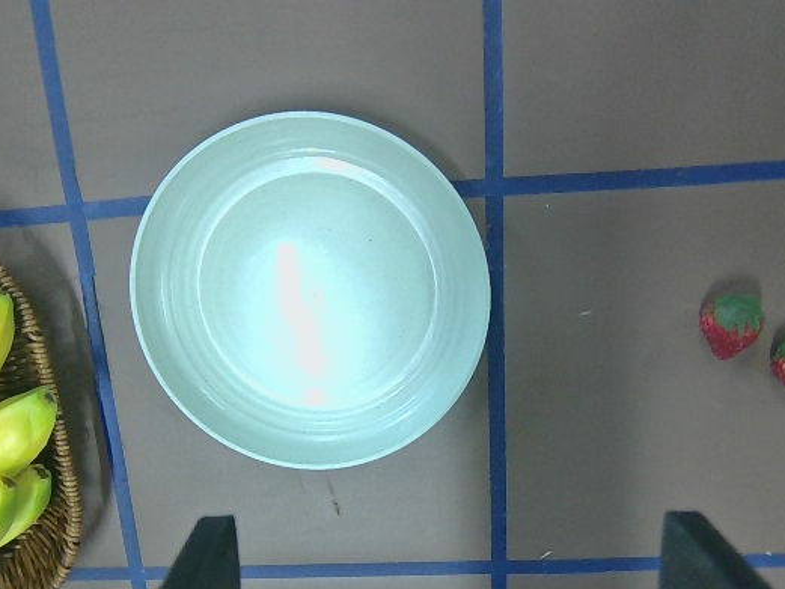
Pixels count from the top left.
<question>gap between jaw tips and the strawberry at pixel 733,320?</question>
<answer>approx 27.7 cm</answer>
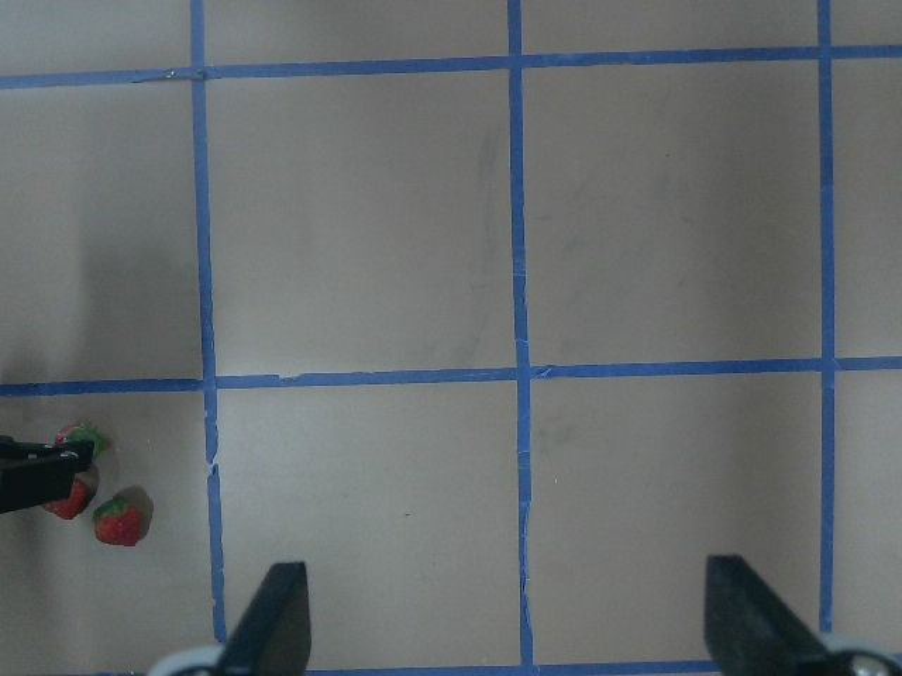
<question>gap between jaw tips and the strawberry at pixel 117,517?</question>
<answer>approx 42.4 cm</answer>
